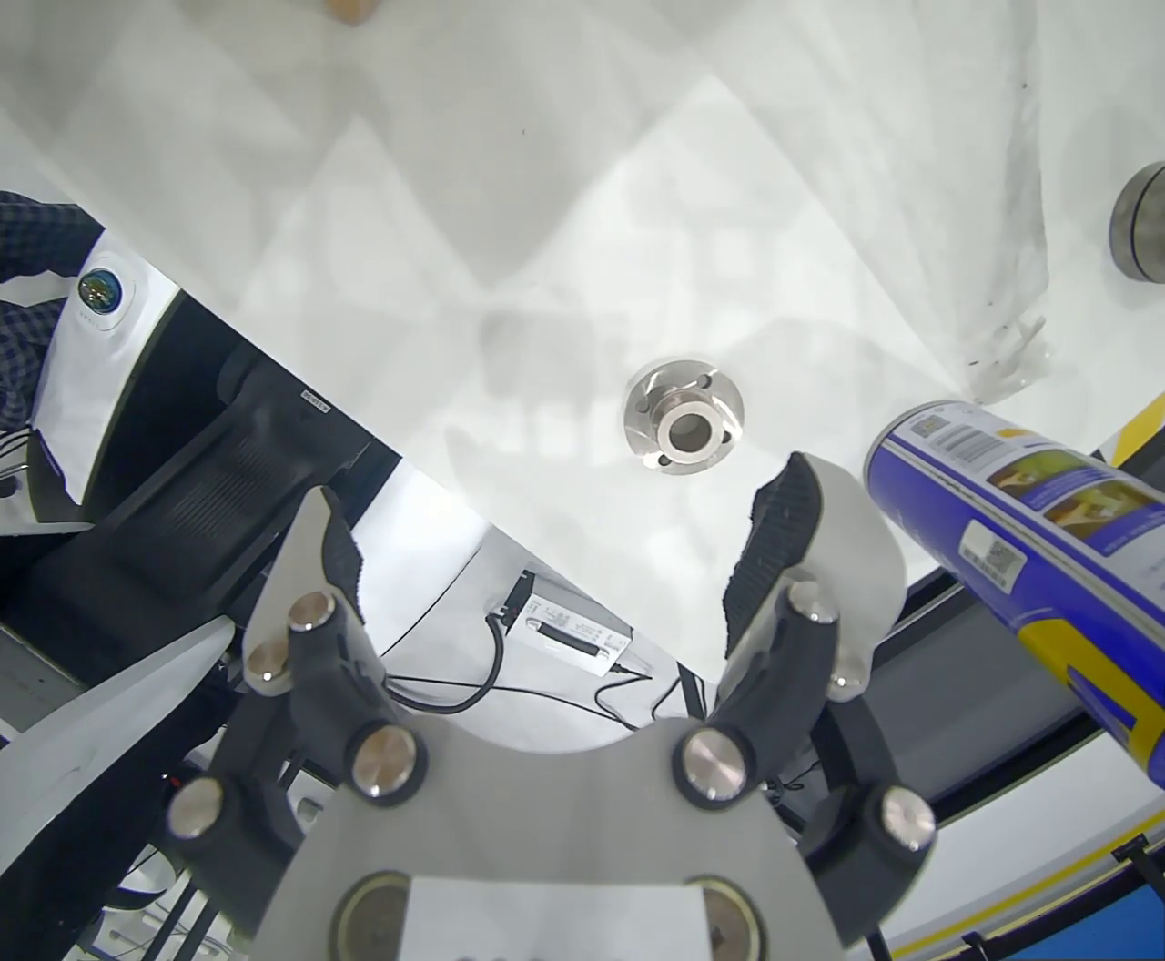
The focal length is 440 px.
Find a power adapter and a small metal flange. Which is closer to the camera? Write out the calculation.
Power adapter: pixel (576, 634), depth ≈ 95.6 cm
Small metal flange: pixel (683, 431), depth ≈ 19.8 cm
Comparison: 19.8 < 95.6
Answer: small metal flange
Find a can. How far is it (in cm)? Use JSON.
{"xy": [1011, 539], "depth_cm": 13.4}
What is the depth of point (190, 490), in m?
0.520
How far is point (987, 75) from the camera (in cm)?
14.6
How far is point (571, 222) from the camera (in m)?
0.183
